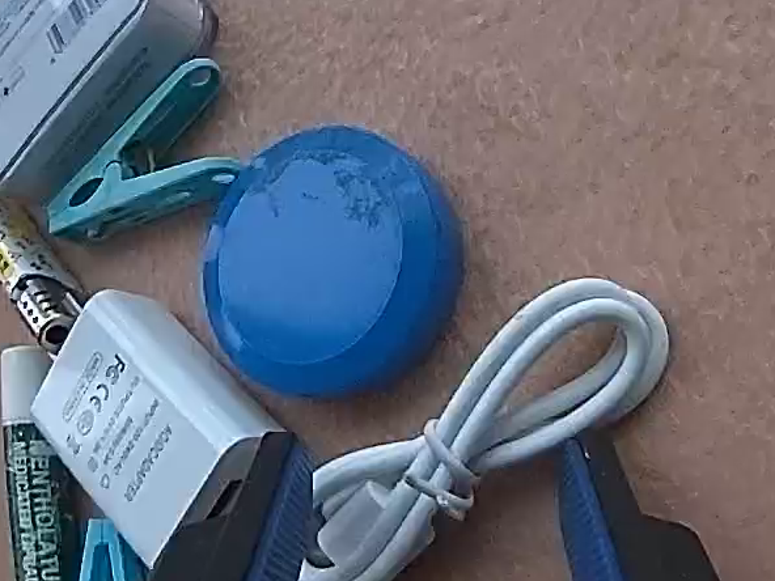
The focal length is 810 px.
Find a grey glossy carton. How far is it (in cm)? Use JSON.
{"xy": [70, 33], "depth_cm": 17.2}
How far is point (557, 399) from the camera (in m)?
0.125
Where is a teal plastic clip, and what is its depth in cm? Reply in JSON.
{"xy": [142, 164], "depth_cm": 17.5}
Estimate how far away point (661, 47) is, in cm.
13.6
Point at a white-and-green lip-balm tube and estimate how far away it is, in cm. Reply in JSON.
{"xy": [30, 504], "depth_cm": 15.9}
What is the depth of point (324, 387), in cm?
13.5
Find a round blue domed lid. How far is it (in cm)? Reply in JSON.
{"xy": [331, 262], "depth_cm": 13.8}
